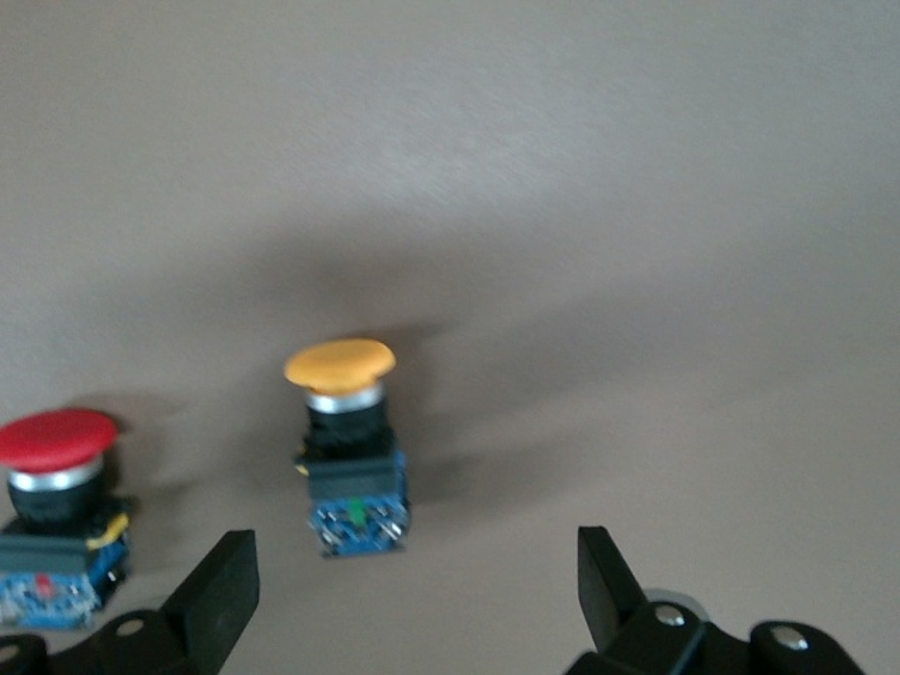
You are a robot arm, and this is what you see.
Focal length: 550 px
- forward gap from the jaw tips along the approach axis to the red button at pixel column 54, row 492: 0.034 meters
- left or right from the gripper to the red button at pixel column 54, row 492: left
